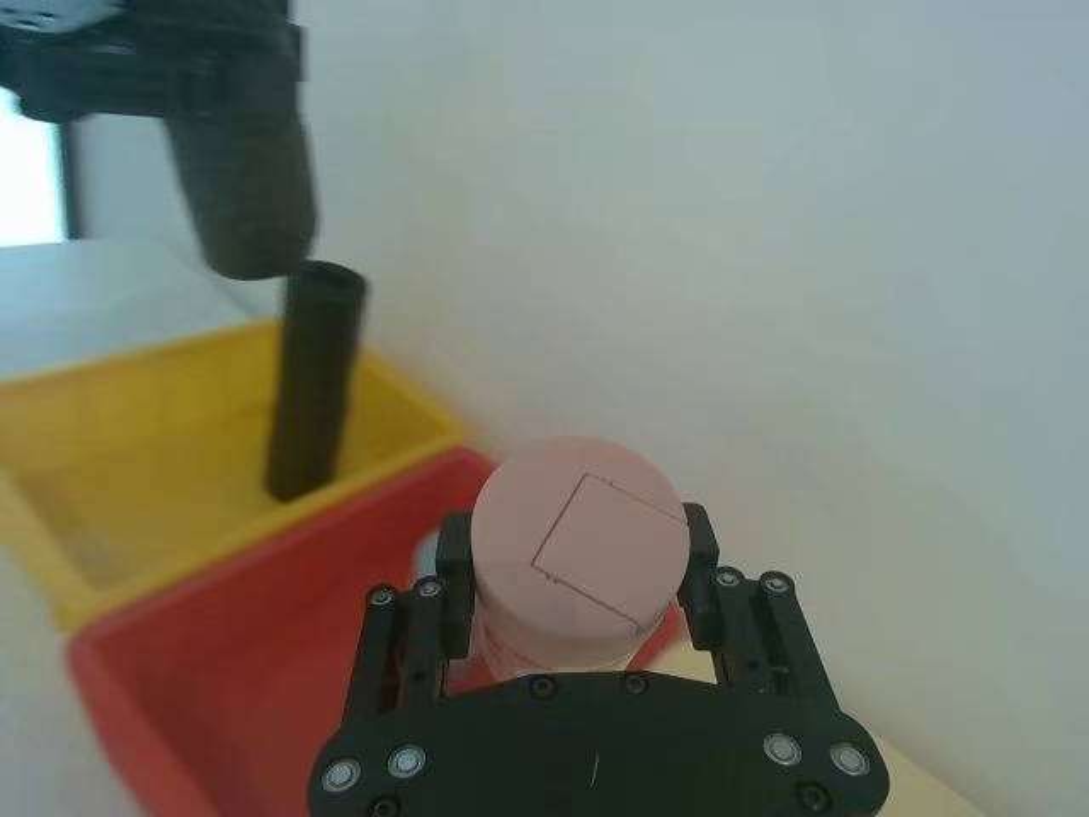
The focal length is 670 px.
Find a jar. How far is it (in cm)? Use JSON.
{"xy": [575, 554], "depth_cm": 15.2}
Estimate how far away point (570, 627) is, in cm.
14.5
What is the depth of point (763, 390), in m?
0.35
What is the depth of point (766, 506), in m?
0.36
